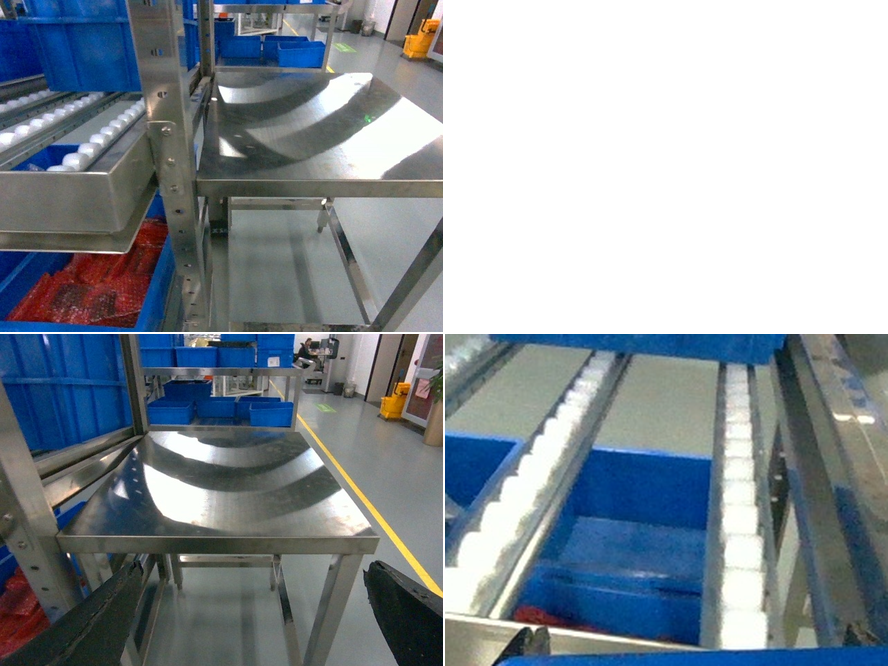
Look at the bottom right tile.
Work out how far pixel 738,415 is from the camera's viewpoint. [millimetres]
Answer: 587 millimetres
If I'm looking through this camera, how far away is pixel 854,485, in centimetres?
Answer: 41.2 centimetres
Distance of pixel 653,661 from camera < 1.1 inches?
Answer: no
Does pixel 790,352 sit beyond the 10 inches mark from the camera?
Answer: yes
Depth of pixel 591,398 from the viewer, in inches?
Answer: 23.8 inches
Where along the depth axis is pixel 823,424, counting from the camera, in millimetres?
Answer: 537 millimetres
